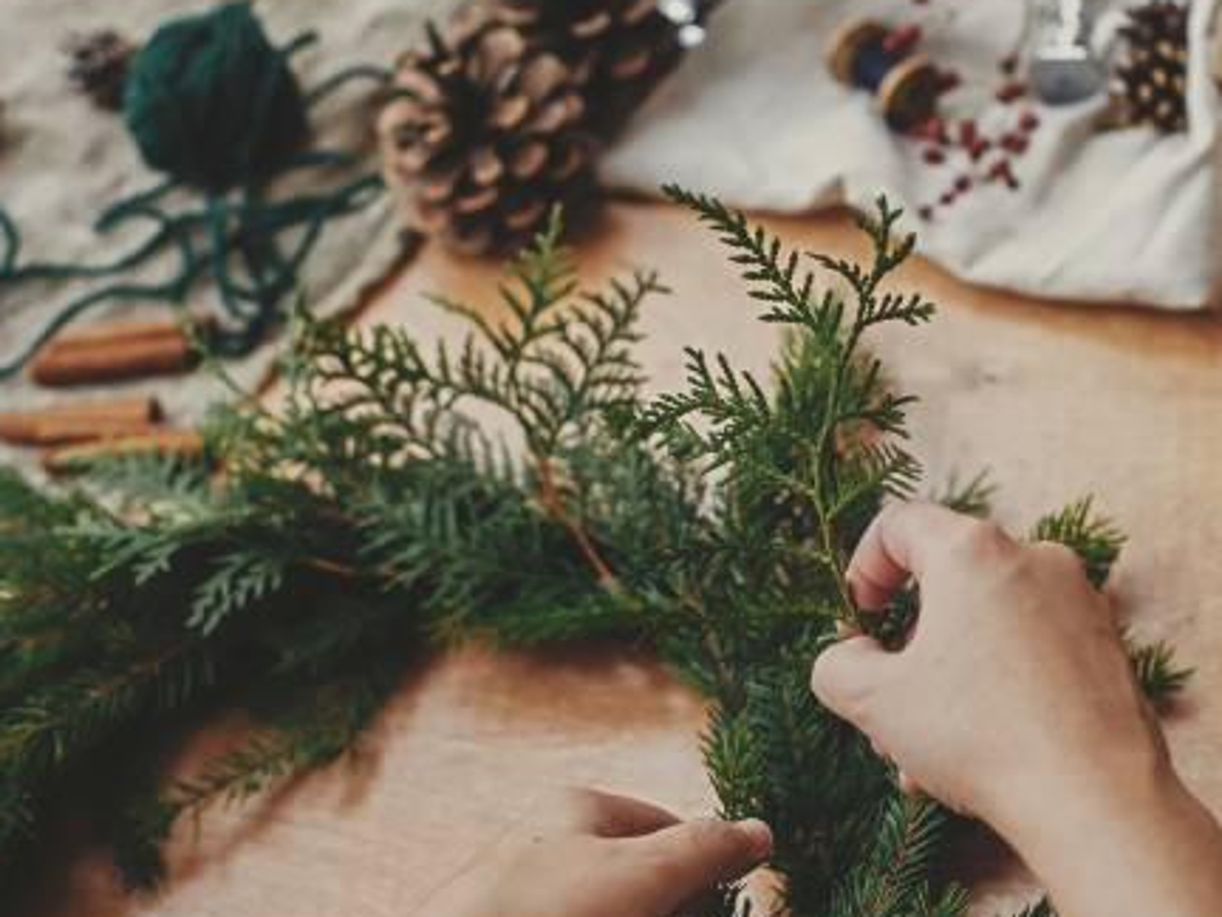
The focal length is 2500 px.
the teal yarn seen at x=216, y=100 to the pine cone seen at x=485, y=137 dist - 113 mm
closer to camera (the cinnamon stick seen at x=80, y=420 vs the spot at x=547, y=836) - the spot at x=547, y=836
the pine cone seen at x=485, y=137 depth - 926 mm
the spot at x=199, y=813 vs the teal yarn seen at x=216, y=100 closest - the spot at x=199, y=813
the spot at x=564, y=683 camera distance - 822 mm
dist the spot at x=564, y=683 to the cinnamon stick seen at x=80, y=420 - 227 mm
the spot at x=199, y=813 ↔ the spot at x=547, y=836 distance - 183 mm
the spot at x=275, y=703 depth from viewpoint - 823 mm
